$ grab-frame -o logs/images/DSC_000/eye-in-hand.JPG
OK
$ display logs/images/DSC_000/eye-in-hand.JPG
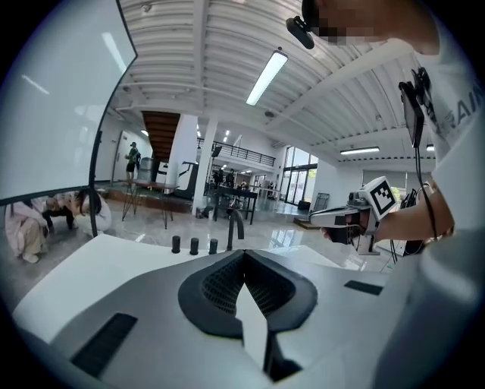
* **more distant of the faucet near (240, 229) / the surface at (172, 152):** The surface at (172, 152).
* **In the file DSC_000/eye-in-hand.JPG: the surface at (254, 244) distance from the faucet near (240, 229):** 1.7 meters.
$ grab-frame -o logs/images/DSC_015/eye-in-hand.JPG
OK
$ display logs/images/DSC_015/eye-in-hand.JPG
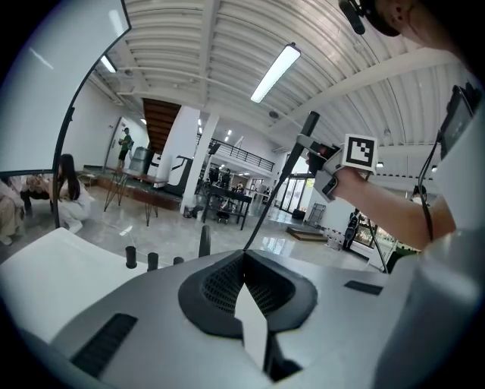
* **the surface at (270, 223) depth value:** 3.5 meters.
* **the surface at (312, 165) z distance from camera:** 0.3 meters.
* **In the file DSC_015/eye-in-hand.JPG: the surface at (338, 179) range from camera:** 0.2 meters.
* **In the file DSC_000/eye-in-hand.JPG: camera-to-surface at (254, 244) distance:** 2.0 meters.
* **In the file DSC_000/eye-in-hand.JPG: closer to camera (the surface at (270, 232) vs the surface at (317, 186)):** The surface at (270, 232).
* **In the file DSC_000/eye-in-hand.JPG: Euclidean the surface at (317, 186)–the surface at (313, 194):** 0.5 meters.
